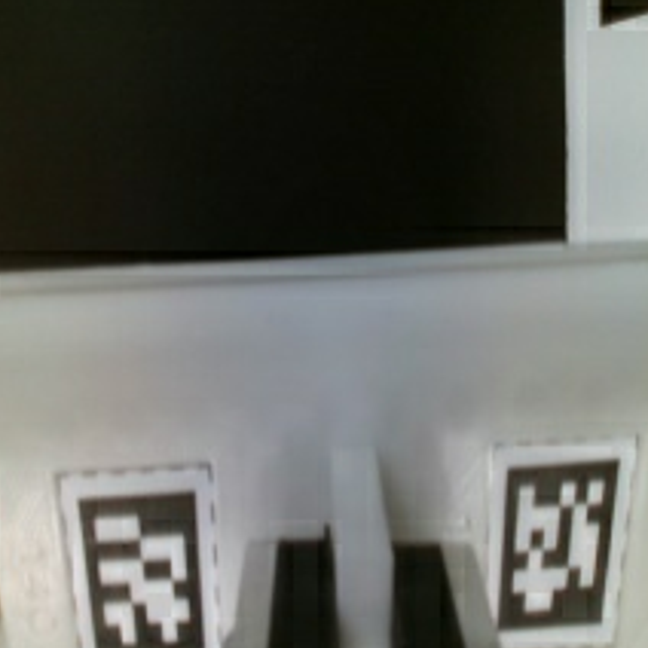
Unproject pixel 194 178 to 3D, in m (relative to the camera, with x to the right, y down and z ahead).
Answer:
(-0.035, -0.022, 0.129)

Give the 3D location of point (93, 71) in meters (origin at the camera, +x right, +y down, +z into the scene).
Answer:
(-0.058, -0.035, 0.121)

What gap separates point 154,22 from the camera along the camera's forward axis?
0.399 ft

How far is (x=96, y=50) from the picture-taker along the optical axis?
0.120 meters

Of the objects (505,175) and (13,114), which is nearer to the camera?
(13,114)

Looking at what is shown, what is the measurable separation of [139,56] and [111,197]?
0.022m

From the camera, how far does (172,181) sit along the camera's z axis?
0.128 metres

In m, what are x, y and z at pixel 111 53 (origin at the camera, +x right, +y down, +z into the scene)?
(-0.053, -0.038, 0.121)

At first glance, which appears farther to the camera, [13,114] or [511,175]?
[511,175]

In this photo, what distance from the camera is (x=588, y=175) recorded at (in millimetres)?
145

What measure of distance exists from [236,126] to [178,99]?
1.5cm

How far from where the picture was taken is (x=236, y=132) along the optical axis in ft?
0.423

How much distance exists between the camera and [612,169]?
145 mm

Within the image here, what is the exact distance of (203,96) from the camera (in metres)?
0.126

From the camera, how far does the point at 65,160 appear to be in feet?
0.404

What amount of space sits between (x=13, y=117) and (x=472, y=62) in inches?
4.74

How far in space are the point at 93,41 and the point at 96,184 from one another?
0.020 metres

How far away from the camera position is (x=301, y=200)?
134 millimetres

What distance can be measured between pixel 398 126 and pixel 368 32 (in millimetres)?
17

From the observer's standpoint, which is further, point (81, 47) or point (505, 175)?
point (505, 175)

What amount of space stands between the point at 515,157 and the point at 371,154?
0.043m
